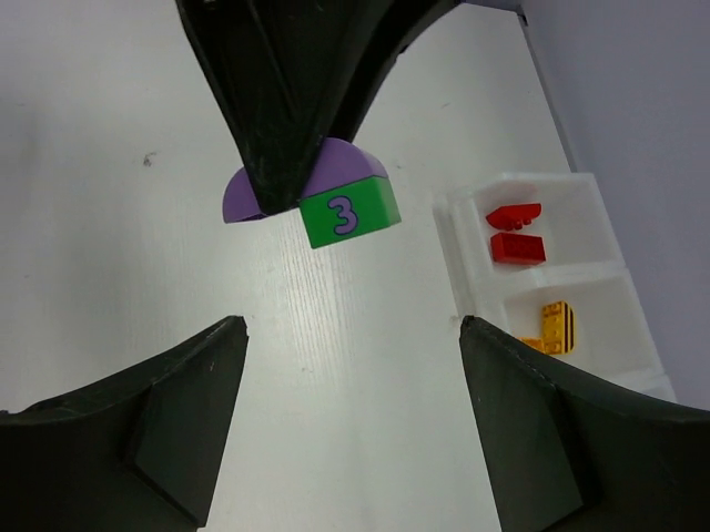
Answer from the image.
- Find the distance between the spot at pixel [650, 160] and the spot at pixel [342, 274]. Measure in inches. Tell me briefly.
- ~16.5 in
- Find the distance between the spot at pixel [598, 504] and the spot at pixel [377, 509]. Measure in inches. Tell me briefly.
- ~14.8 in
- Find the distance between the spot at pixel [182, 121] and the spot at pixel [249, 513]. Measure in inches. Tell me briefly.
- ~14.7 in
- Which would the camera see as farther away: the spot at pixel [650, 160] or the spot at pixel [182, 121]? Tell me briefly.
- I'd go with the spot at pixel [650, 160].
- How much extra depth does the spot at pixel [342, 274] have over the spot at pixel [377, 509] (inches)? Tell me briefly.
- About 2.4 in further away.
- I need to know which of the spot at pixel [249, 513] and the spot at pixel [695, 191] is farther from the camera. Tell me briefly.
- The farther one is the spot at pixel [695, 191].
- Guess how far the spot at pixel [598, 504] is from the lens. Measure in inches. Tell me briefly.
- Roughly 2.6 in from the viewpoint.
